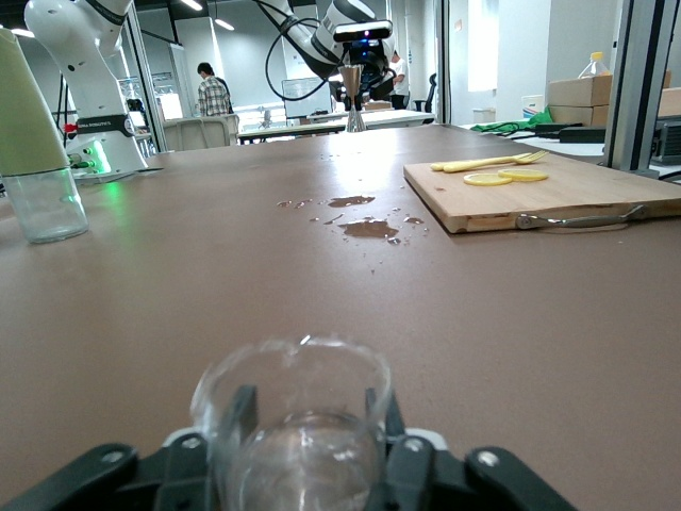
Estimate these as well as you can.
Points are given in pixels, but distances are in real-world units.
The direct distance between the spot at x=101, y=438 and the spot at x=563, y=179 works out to 50.1 centimetres.
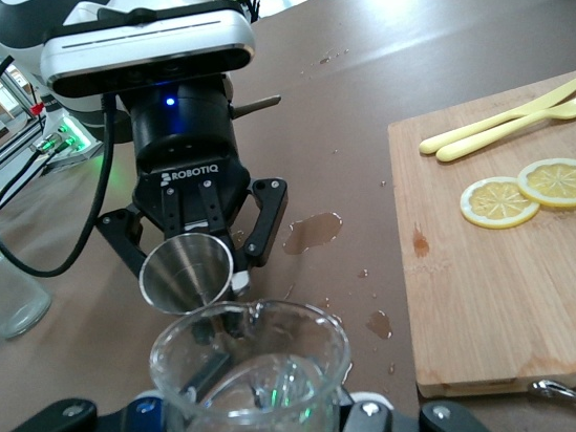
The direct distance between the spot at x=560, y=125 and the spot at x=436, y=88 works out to 20.9 centimetres.
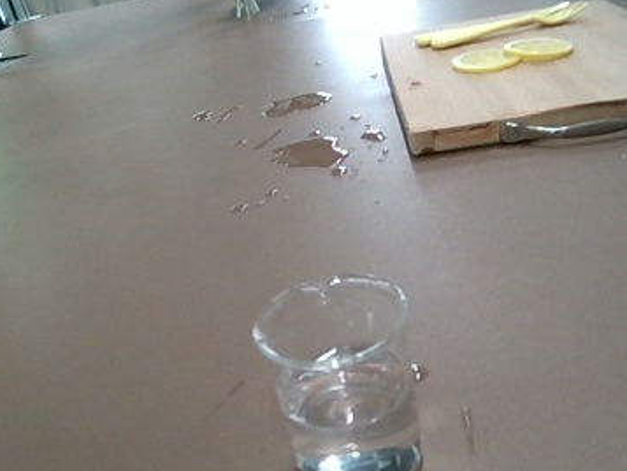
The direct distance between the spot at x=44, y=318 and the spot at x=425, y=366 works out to 21.1 centimetres.
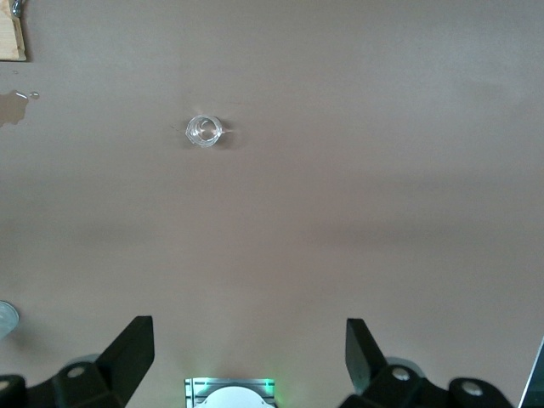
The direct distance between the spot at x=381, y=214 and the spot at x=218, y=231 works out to 30.4 centimetres.
